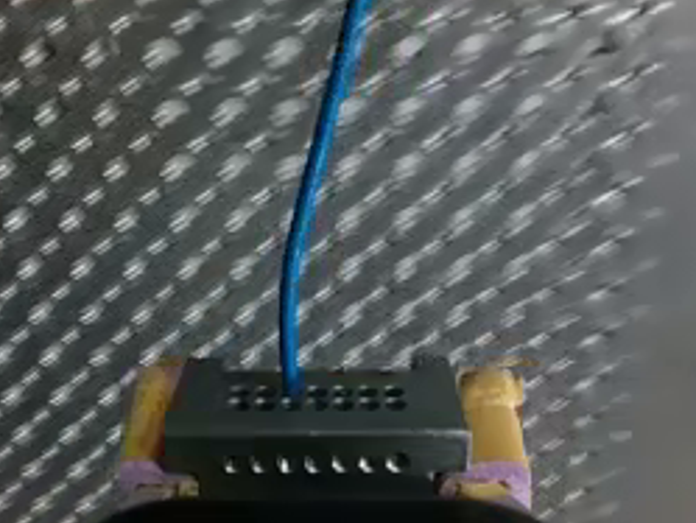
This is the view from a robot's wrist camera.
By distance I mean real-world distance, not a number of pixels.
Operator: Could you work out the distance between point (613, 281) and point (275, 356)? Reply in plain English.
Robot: Between point (613, 281) and point (275, 356), the distance is 5.1 inches.
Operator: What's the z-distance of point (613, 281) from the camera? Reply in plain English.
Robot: In camera coordinates, point (613, 281) has a depth of 12.1 inches.
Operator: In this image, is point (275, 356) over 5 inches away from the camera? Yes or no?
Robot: Yes.
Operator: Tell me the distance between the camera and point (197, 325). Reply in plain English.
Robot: Measured from the camera, point (197, 325) is 12.7 inches away.
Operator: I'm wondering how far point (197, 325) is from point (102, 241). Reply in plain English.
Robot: The direct distance between point (102, 241) and point (197, 325) works out to 1.9 inches.
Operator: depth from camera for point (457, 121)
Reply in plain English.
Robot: Point (457, 121) lies at roughly 11.1 inches from the camera.
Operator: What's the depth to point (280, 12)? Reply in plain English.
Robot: Point (280, 12) appears at a camera distance of 10.5 inches.
